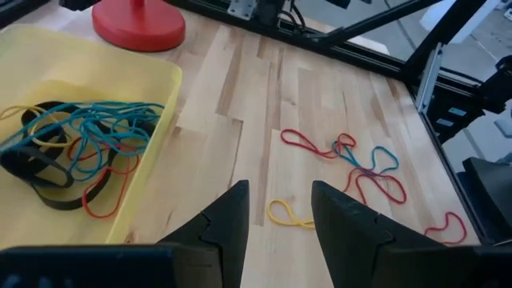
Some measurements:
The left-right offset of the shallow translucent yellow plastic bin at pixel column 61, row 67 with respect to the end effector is 261 mm to the left.
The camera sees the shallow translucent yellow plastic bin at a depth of 325 mm.
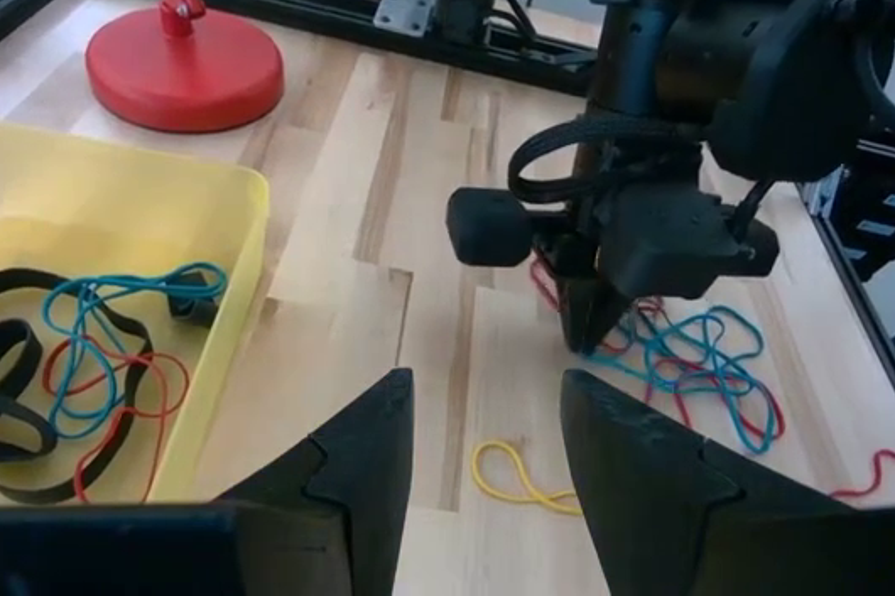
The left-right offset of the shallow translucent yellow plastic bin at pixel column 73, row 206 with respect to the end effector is 240 mm to the left.
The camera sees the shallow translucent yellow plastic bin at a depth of 338 mm.
